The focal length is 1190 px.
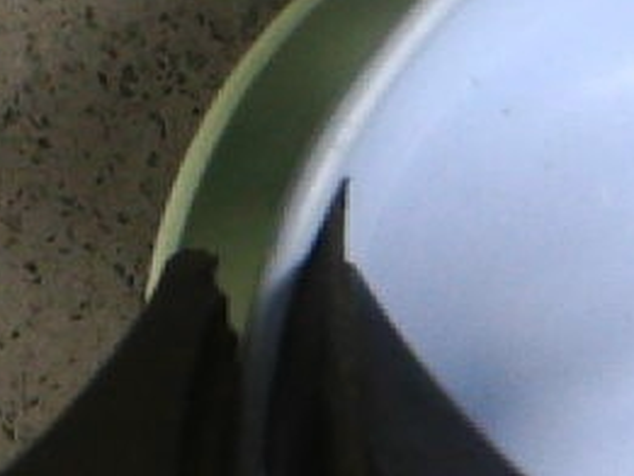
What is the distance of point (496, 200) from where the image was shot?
0.516ft

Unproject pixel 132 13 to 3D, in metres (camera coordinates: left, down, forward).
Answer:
(0.033, -0.040, 0.208)

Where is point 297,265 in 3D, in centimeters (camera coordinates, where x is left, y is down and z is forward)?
(0.2, 0.3, 11.8)

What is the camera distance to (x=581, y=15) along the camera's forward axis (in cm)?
14.6

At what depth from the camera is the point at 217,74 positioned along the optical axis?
211 mm

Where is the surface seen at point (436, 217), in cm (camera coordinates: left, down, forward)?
(-1.5, -0.3, 15.4)

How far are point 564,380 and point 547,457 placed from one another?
0.035ft

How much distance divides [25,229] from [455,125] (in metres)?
0.088

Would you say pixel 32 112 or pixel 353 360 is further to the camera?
pixel 32 112

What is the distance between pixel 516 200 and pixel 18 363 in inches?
3.65

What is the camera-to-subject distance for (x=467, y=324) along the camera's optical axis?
0.528 ft

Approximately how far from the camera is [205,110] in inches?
8.31

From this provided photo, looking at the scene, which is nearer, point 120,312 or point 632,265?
point 632,265

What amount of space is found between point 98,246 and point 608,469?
0.296 ft

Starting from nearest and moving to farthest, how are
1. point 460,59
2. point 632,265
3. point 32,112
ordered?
point 460,59 < point 632,265 < point 32,112

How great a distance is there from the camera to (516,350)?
0.165 metres

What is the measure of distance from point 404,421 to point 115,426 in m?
0.021

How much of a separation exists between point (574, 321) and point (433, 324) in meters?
0.021

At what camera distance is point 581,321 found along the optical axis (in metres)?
0.167

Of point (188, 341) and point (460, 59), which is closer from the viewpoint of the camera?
point (188, 341)

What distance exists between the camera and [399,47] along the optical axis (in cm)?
11.7

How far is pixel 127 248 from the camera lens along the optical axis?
8.19 inches

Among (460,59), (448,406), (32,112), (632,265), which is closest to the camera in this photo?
(448,406)
